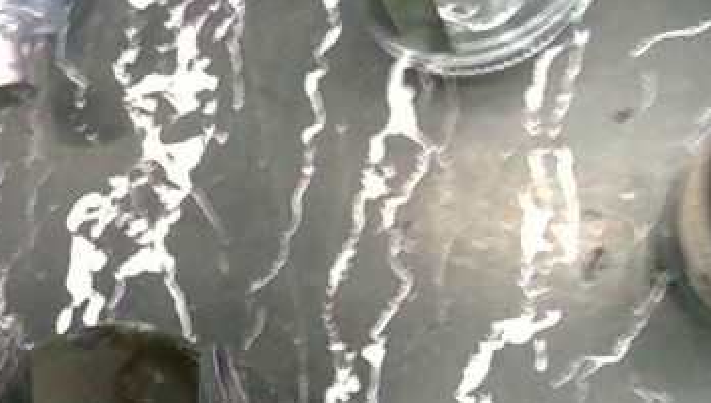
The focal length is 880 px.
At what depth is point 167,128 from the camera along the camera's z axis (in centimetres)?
40.1

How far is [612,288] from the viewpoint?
355 mm

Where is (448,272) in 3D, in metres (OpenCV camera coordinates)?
(0.035, 0.029, 0.367)

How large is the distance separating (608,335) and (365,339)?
91mm

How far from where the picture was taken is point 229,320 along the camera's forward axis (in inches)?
15.04

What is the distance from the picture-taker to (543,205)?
0.364m

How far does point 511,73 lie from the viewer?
37.4 centimetres

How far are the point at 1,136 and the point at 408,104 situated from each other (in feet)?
0.658

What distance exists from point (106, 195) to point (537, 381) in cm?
20.4

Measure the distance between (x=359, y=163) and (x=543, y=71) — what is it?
79 mm

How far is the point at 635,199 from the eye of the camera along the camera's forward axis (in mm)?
358

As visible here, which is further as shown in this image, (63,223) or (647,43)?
(63,223)

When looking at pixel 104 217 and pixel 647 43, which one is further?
pixel 104 217

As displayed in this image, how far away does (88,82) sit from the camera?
1.353 feet

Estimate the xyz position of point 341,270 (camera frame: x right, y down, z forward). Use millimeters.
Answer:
(-7, 29, 376)

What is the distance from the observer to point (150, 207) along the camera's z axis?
15.62 inches

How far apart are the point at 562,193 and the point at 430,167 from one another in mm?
51

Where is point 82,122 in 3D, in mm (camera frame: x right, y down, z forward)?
(-131, -39, 410)

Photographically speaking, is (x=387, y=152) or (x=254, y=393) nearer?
(x=254, y=393)

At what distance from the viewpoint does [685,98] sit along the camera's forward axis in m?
0.361

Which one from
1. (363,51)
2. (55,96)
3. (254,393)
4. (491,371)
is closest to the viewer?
(254,393)

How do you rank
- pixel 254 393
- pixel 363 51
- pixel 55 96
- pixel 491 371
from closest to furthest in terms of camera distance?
pixel 254 393
pixel 491 371
pixel 363 51
pixel 55 96

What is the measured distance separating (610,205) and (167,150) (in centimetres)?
18.6
